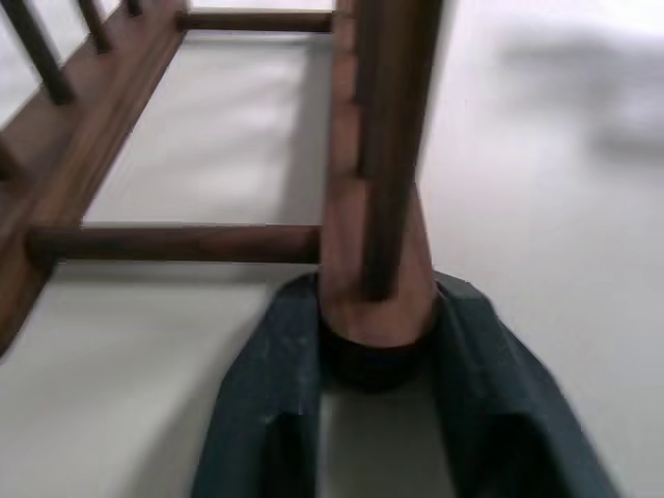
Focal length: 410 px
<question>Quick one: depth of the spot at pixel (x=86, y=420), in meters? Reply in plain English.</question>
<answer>Relative to the camera, the spot at pixel (x=86, y=420) sits at a depth of 0.089 meters.</answer>
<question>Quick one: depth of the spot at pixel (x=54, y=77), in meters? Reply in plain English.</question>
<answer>Relative to the camera, the spot at pixel (x=54, y=77) sits at a depth of 0.134 meters.</answer>
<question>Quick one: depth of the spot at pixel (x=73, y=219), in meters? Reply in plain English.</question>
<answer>Relative to the camera, the spot at pixel (x=73, y=219) sits at a depth of 0.125 meters.</answer>
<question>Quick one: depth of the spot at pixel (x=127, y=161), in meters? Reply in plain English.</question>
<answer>Relative to the camera, the spot at pixel (x=127, y=161) sits at a depth of 0.160 meters.</answer>
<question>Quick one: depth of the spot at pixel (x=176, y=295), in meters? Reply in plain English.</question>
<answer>Relative to the camera, the spot at pixel (x=176, y=295) sits at a depth of 0.110 meters.</answer>
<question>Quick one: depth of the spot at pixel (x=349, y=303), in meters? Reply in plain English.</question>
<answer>Relative to the camera, the spot at pixel (x=349, y=303) sits at a depth of 0.080 meters.</answer>
